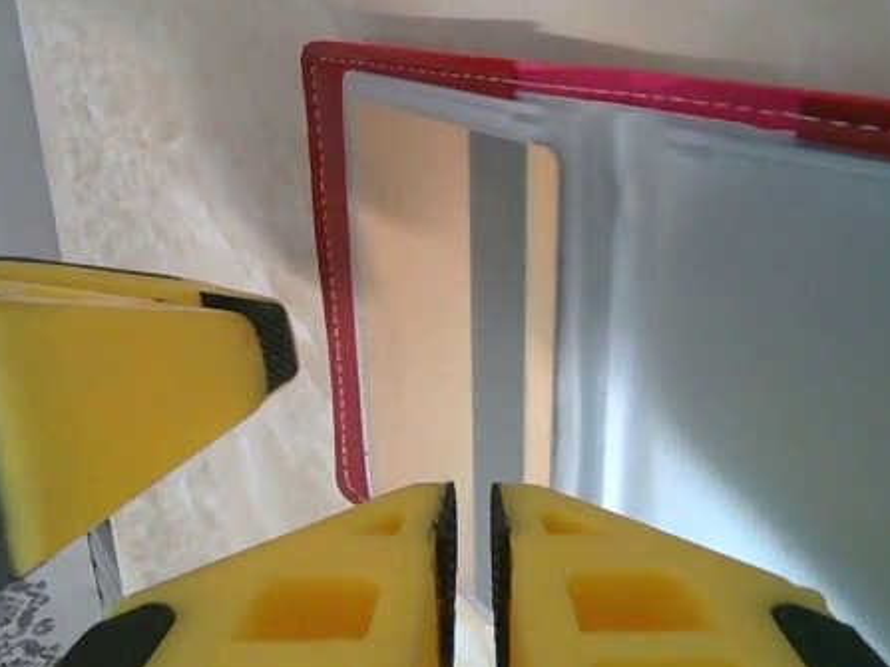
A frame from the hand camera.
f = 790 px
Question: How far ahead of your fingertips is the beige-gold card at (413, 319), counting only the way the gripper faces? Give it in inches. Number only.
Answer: 2.5

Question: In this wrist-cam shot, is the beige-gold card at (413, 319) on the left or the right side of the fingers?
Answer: left

